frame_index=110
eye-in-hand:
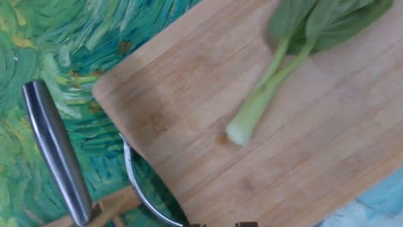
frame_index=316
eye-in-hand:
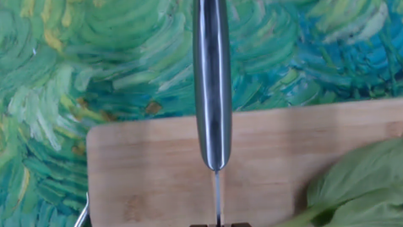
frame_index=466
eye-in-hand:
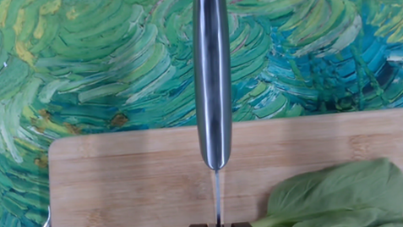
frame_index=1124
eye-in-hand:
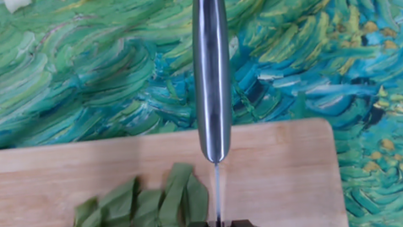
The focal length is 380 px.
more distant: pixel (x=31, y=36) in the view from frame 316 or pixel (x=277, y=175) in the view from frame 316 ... Pixel (x=31, y=36) in the view from frame 316.
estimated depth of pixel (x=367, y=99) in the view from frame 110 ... 34.8 centimeters.
